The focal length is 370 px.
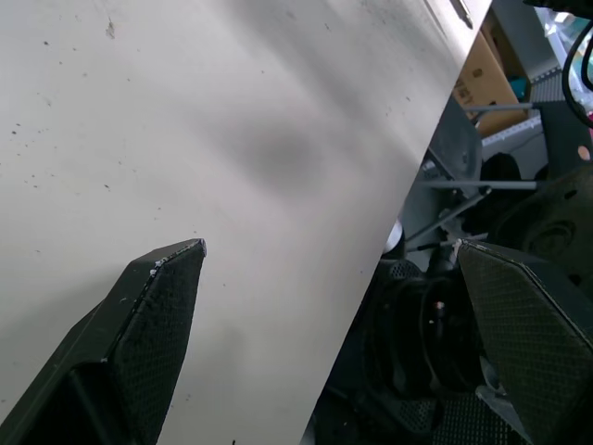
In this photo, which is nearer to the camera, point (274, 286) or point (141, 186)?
point (141, 186)

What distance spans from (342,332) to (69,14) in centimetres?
15.7

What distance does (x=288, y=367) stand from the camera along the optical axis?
0.14 m

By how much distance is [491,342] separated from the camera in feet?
0.27

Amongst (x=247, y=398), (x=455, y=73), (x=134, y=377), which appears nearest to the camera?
(x=134, y=377)

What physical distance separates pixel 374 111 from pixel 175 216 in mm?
154

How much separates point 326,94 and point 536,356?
0.17 m

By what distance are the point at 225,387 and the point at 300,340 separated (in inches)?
1.53

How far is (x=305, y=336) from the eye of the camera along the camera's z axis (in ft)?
0.48

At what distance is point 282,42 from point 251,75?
0.04m

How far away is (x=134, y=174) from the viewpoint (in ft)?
0.39

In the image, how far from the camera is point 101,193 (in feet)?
0.37

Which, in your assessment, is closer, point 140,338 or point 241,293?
point 140,338

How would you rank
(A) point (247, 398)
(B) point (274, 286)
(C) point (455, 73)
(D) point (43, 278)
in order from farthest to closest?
(C) point (455, 73)
(B) point (274, 286)
(A) point (247, 398)
(D) point (43, 278)

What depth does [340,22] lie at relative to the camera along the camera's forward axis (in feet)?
0.76

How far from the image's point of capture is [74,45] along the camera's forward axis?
4.67 inches

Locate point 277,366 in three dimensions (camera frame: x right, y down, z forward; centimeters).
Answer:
(-0.7, 5.3, 13.3)

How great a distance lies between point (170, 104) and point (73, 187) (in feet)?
0.16

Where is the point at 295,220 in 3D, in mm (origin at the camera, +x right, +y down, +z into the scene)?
(-1, 0, 160)

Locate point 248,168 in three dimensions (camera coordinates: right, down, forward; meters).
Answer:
(-0.020, -0.022, 0.151)

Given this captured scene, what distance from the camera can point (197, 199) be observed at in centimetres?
13.1

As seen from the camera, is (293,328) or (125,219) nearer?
(125,219)

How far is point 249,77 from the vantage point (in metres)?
0.17
